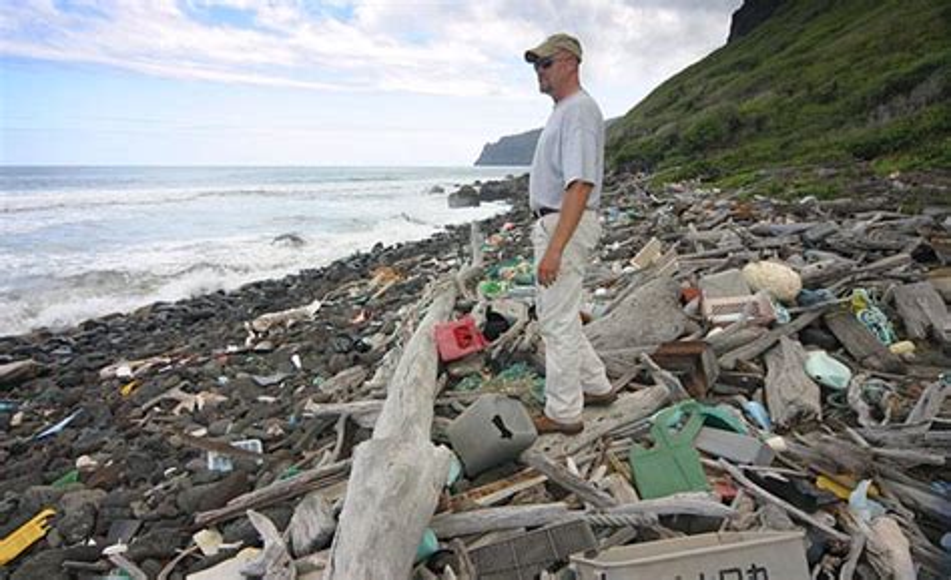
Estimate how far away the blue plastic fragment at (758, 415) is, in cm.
424.2
